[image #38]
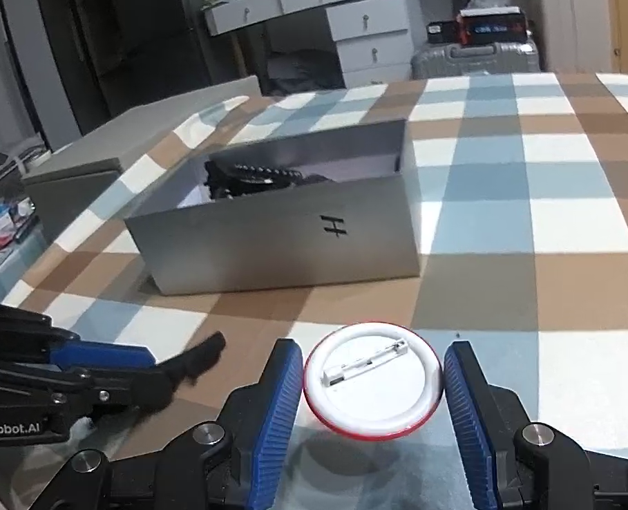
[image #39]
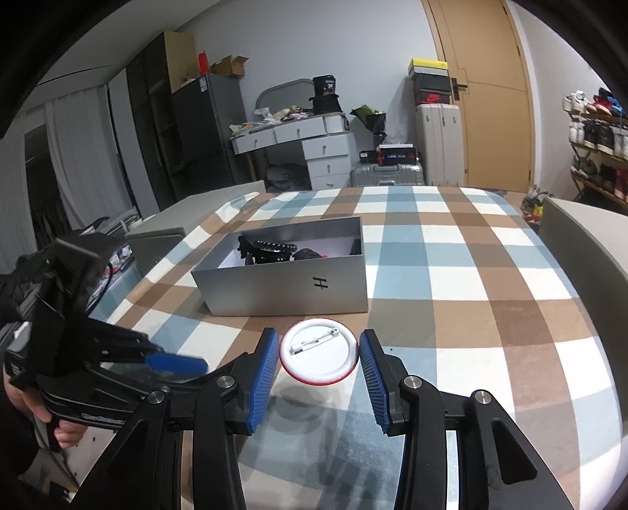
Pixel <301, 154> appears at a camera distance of 2035 mm.
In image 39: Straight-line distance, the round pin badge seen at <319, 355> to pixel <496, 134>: 2399 mm.
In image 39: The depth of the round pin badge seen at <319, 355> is 120 mm.
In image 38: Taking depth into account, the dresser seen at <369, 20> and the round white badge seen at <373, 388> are 1776 mm apart.
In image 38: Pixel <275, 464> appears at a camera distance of 85 mm.
